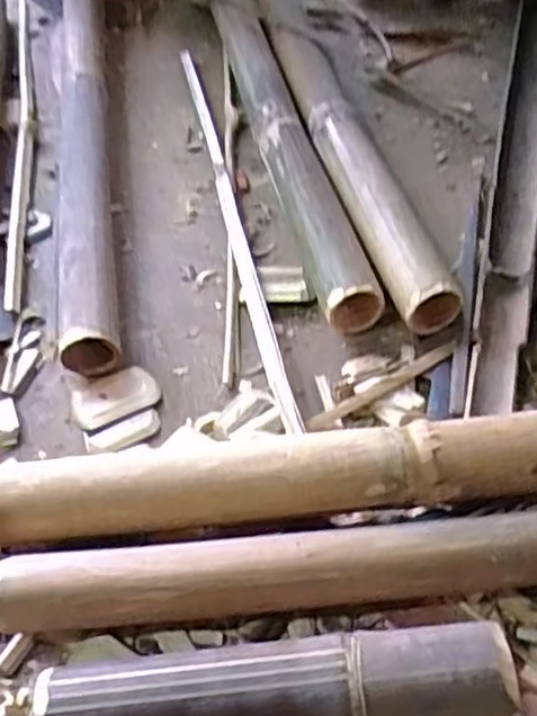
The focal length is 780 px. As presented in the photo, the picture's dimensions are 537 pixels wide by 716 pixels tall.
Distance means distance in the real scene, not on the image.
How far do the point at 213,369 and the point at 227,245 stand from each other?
0.456 feet

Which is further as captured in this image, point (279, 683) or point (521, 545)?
point (521, 545)

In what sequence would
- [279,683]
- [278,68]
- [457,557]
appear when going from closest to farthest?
[279,683]
[457,557]
[278,68]

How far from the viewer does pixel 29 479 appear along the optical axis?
515 mm

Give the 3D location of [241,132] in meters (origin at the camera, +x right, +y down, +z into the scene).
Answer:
(-0.027, -0.233, 0.824)

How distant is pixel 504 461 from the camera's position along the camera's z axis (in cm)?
48.8

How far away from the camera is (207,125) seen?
0.838 metres

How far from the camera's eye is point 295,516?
19.62 inches

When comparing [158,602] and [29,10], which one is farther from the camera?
[29,10]

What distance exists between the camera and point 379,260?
25.25 inches

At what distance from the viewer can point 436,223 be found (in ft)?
2.313

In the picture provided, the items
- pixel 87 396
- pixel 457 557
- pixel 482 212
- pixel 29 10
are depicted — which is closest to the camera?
pixel 457 557

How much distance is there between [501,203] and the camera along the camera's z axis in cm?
69.9

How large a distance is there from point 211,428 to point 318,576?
0.583 feet

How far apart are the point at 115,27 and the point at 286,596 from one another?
845mm

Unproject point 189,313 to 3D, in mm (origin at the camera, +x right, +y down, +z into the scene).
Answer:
(-70, -39, 696)

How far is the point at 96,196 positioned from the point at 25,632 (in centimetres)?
43.1

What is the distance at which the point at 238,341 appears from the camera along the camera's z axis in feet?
2.168

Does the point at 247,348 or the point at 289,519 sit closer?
the point at 289,519

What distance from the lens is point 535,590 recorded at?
0.491m

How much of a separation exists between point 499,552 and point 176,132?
57.5cm

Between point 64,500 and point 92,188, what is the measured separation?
36.8cm

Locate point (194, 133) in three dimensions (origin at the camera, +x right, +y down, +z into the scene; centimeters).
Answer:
(-7.7, -23.2, 82.8)
